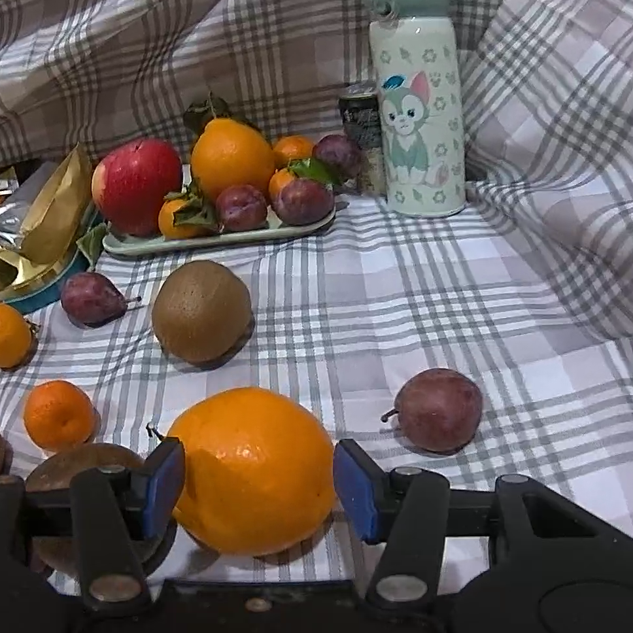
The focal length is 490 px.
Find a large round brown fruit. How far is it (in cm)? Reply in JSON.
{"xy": [200, 310], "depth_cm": 26.4}
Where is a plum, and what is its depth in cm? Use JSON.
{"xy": [439, 404], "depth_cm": 20.2}
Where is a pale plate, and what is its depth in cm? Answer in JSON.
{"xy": [116, 244], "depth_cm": 38.1}
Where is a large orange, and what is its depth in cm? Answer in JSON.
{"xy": [257, 454], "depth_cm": 16.8}
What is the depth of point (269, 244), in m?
0.351
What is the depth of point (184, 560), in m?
0.199
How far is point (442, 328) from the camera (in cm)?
26.9
